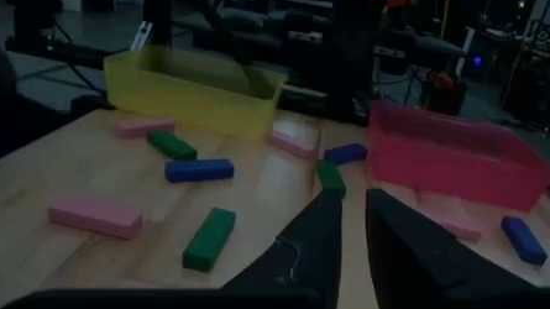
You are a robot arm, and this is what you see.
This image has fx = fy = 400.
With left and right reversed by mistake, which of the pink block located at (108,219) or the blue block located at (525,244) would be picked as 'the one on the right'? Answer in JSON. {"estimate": "the pink block"}
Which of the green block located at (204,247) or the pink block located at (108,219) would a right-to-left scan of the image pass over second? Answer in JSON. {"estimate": "the pink block"}
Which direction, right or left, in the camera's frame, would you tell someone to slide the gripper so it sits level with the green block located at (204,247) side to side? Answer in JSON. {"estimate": "left"}
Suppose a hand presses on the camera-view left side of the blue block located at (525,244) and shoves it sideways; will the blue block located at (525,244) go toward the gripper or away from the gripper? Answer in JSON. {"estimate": "away from the gripper"}
